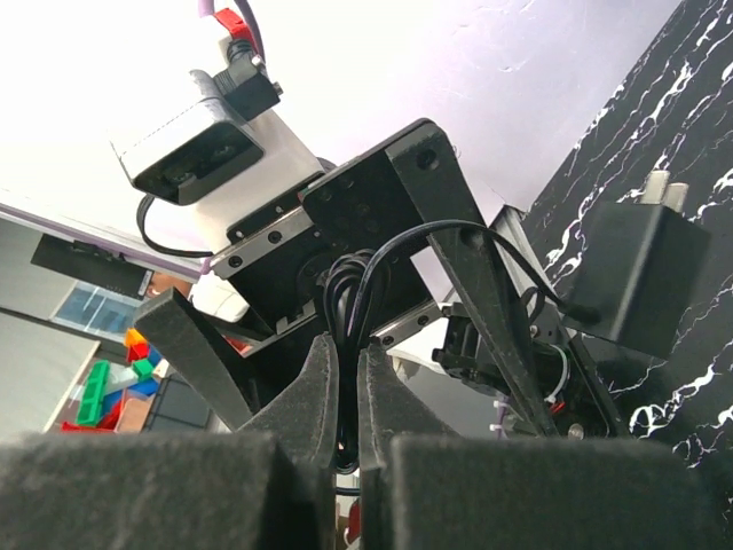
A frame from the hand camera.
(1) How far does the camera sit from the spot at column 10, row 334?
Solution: The spot at column 10, row 334 lies at roughly 2920 millimetres from the camera.
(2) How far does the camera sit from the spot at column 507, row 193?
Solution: The spot at column 507, row 193 lies at roughly 772 millimetres from the camera.
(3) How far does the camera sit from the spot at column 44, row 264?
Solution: The spot at column 44, row 264 lies at roughly 890 millimetres from the camera.
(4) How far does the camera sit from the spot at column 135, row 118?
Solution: The spot at column 135, row 118 lies at roughly 166 millimetres from the camera.
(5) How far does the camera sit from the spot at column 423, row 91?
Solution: The spot at column 423, row 91 lies at roughly 680 millimetres from the camera.
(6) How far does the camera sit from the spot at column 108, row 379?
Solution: The spot at column 108, row 379 lies at roughly 2486 millimetres from the camera.
